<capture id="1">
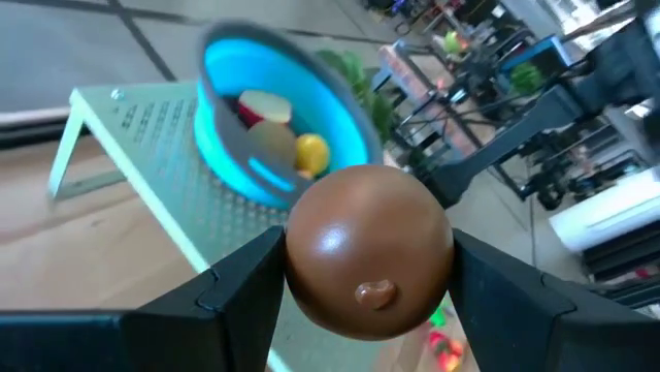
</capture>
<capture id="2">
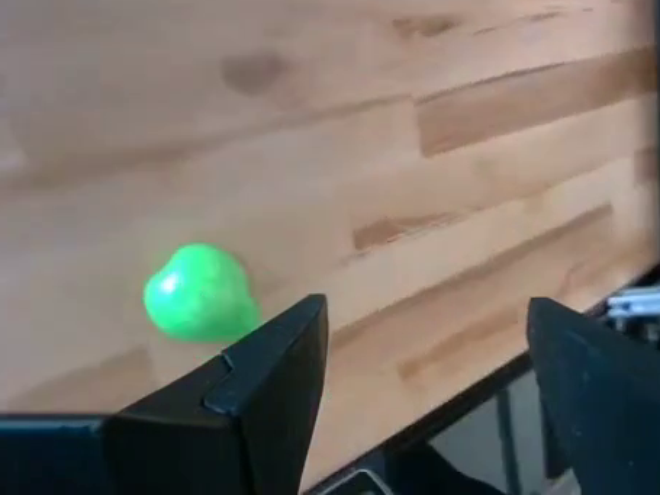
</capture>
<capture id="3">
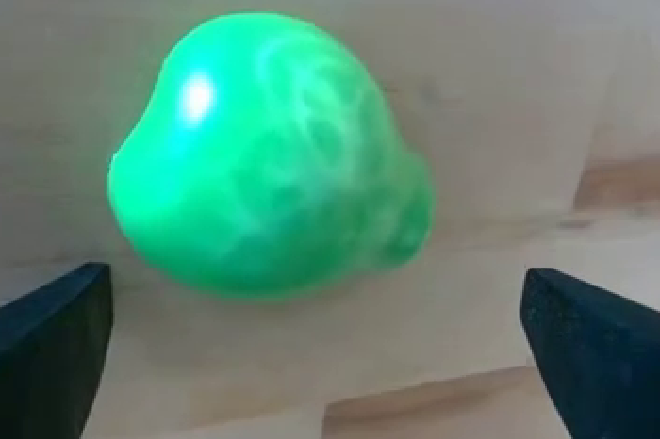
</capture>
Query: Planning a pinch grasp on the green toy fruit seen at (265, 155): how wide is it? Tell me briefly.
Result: Edge to edge, the green toy fruit seen at (265, 155) spans 4.4 centimetres.
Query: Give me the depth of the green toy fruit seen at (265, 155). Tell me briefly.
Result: The green toy fruit seen at (265, 155) sits 8.0 centimetres from the camera.
